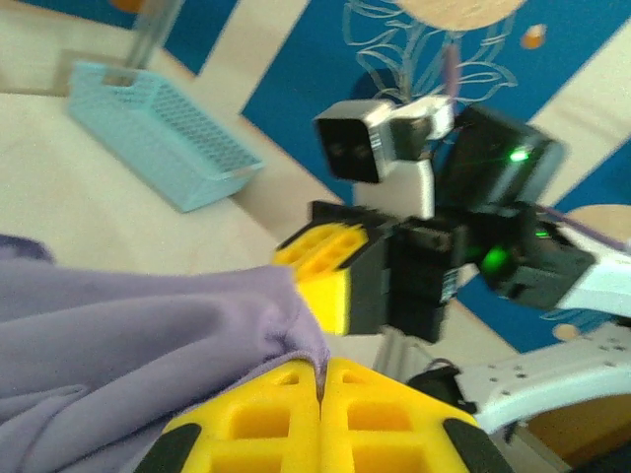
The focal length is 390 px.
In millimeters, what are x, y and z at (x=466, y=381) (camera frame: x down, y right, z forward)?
(165, 170, 436)

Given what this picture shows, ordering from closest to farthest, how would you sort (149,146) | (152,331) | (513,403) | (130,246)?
(152,331) < (513,403) < (130,246) < (149,146)

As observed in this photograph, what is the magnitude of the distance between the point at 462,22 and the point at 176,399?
2.242 ft

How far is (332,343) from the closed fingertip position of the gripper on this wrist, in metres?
0.539

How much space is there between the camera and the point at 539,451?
0.757 m

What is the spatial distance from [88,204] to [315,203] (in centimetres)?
39.7

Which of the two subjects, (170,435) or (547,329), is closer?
(170,435)

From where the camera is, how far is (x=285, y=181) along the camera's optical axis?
767 mm

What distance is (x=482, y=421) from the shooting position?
406 mm

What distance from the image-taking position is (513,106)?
619mm

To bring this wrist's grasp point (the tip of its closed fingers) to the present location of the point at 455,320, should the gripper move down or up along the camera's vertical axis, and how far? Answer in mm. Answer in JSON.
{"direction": "down", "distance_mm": 129}

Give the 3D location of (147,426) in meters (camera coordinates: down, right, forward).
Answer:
(0.053, -0.047, 0.108)

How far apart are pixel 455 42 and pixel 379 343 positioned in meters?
0.521

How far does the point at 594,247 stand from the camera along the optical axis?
0.325 metres

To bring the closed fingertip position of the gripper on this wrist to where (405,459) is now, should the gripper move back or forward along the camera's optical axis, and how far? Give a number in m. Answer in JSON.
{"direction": "back", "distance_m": 0.033}

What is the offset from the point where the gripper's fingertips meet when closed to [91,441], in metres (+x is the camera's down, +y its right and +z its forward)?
(0.021, -0.063, 0.011)

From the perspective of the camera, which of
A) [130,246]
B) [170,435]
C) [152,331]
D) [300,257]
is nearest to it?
[170,435]

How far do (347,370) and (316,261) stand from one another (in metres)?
0.113

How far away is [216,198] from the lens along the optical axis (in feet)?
2.296

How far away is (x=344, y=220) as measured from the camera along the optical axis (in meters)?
0.230

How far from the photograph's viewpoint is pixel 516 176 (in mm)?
256

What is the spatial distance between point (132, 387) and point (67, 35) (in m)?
0.730

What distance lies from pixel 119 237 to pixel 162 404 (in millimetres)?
456

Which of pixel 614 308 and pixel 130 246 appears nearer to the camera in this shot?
pixel 614 308

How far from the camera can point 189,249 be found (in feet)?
1.878

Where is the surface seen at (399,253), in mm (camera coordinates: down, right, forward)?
(10, 48, 221)

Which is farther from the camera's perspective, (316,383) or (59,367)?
(59,367)
